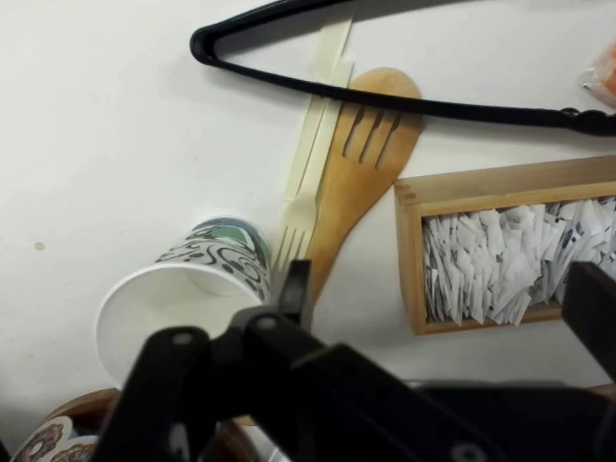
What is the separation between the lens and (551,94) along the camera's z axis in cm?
30.0

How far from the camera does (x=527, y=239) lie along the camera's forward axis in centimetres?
26.3

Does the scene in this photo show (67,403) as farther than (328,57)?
Yes

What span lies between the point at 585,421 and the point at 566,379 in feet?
1.14

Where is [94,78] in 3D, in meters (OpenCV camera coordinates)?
(-0.133, -0.096, 0.310)

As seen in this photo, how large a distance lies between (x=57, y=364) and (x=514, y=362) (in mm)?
360

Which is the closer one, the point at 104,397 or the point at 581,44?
the point at 581,44

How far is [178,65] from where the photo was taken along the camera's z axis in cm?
30.5

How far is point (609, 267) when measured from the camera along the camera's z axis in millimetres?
268

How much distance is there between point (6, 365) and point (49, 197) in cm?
14.5

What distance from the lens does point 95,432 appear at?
330 millimetres

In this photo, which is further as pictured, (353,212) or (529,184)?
(353,212)

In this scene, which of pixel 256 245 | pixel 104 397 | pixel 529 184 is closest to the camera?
pixel 529 184

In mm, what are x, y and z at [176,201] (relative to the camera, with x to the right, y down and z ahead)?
(-90, -21, 334)

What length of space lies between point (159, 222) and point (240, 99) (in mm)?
104

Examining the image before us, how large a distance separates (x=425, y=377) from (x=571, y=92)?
23.9 centimetres

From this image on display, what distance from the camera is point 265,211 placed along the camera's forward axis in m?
0.33

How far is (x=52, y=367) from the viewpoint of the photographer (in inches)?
15.09

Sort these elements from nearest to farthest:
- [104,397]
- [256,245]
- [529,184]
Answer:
[529,184] → [256,245] → [104,397]

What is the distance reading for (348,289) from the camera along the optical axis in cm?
35.2

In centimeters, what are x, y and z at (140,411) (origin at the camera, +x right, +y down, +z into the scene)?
(-3.0, 3.3, 8.9)

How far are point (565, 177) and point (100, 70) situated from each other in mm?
296

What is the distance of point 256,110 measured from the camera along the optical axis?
1.022 ft
